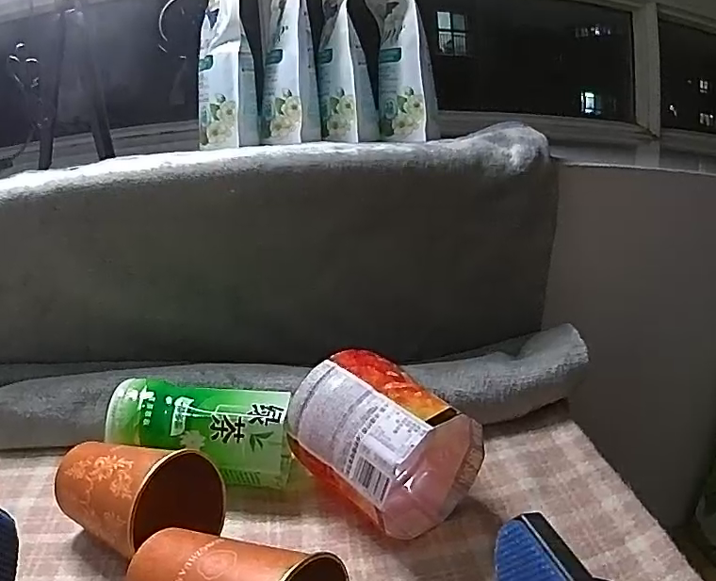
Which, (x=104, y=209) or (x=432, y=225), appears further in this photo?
(x=432, y=225)

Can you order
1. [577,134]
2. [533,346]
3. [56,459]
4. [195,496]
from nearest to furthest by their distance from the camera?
[195,496] → [56,459] → [533,346] → [577,134]

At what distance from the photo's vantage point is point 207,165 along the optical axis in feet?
1.35

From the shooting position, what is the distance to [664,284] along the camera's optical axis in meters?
0.51

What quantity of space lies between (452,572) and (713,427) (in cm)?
48.0

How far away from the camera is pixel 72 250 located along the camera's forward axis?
1.322ft

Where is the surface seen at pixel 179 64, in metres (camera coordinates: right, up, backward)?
(-0.357, 0.487, -1.125)

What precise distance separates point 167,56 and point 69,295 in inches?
34.61

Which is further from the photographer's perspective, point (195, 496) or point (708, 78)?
point (708, 78)

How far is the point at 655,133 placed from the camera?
50.74 inches

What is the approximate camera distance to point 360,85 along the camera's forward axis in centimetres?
58.1

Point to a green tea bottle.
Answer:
(207,438)

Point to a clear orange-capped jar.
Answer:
(382,447)

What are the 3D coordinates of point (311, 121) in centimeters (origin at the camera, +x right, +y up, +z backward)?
(-4.4, 17.8, -59.1)

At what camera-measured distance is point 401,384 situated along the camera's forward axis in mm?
330

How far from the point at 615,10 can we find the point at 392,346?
48.66 inches

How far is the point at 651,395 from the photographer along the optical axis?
0.55 metres

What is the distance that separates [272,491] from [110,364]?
176 millimetres

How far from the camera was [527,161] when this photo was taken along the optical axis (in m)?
0.44
